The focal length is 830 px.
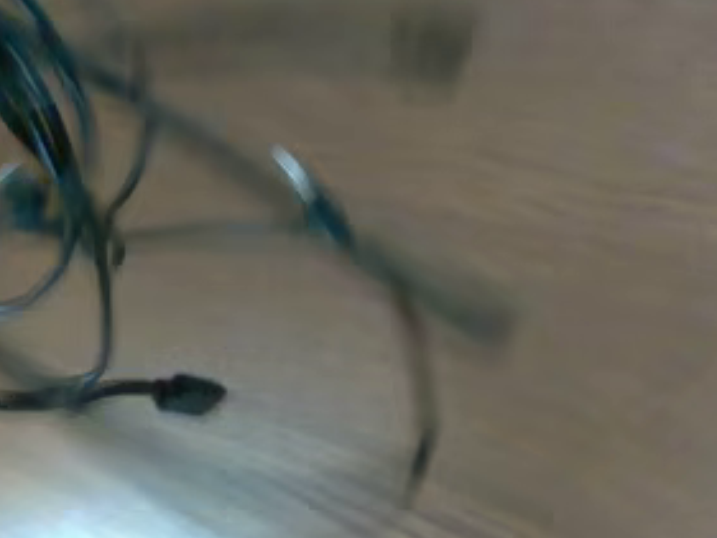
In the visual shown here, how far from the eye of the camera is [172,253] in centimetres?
48.2

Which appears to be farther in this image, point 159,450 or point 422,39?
point 159,450

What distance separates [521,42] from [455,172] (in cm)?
6.4

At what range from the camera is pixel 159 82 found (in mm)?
502

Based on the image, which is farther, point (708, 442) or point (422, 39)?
point (422, 39)

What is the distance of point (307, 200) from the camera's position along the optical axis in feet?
1.45

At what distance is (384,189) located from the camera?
0.42 meters

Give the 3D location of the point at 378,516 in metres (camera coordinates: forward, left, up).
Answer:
(0.400, -0.009, -0.119)

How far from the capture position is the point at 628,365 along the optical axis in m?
0.36

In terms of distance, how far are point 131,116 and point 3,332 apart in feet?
0.59

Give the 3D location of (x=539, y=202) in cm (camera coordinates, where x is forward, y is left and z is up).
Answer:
(38.2, -7.7, 2.8)

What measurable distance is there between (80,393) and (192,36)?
23.2 cm

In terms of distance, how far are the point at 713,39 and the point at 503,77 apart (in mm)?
83

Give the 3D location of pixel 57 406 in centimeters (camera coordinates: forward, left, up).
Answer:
(51.5, 19.6, -9.0)

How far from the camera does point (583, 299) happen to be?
36.9 cm

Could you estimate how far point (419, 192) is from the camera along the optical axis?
0.41 m

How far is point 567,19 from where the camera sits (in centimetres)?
38.6

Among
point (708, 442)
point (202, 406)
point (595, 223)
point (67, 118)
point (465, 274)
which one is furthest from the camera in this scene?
point (67, 118)

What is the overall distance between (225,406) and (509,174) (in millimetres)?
192

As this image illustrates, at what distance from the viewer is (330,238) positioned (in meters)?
0.43

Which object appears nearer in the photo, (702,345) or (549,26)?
(702,345)

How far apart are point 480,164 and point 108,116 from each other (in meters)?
0.25

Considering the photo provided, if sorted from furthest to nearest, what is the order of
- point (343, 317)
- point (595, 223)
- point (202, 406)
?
1. point (202, 406)
2. point (343, 317)
3. point (595, 223)
